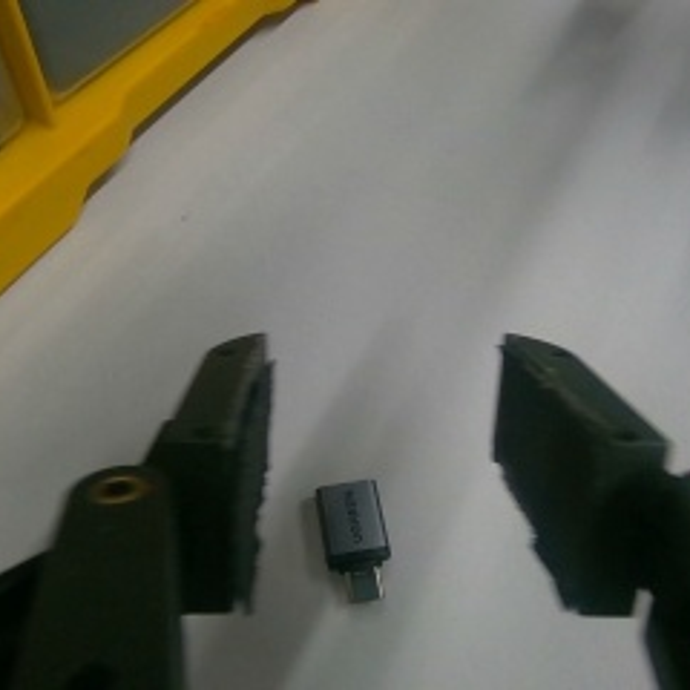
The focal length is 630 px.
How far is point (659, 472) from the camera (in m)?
0.073
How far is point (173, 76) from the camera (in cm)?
20.3
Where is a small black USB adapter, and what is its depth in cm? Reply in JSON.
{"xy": [355, 539], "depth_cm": 14.4}
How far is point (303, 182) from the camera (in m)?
0.209
